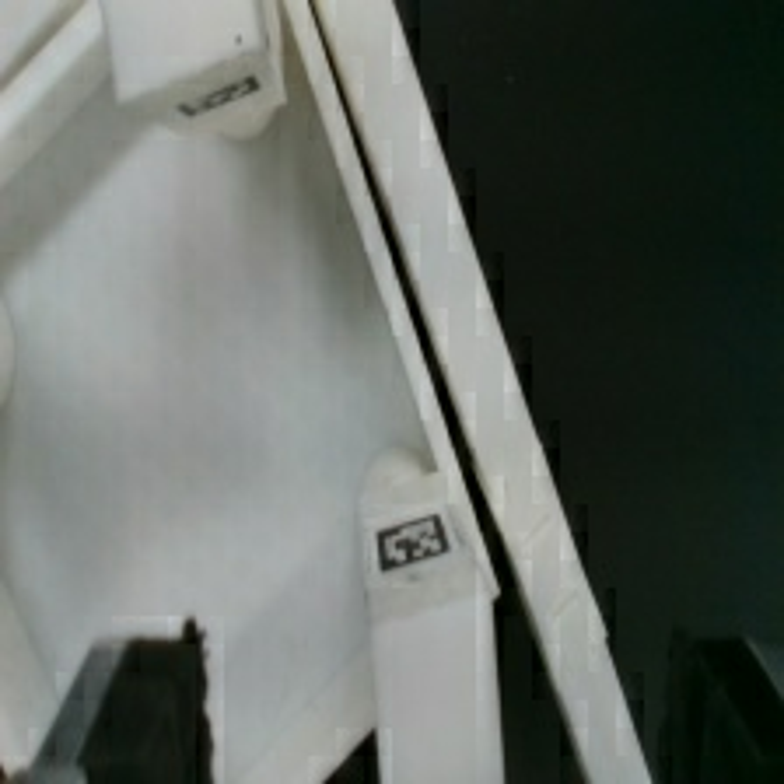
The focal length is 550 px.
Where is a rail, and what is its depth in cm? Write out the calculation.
Location: (439, 281)
Edge pixels: (457, 401), (516, 381)
Size in the image = sqrt((516 - 457)^2 + (401 - 381)^2) = 62 px
True size: about 2.1 cm
Distance = focal length * true size / size in the image = 550 * 2.1 / 62 = 18.6 cm
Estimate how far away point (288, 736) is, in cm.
22.0
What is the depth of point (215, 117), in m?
0.152
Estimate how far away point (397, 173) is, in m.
0.182
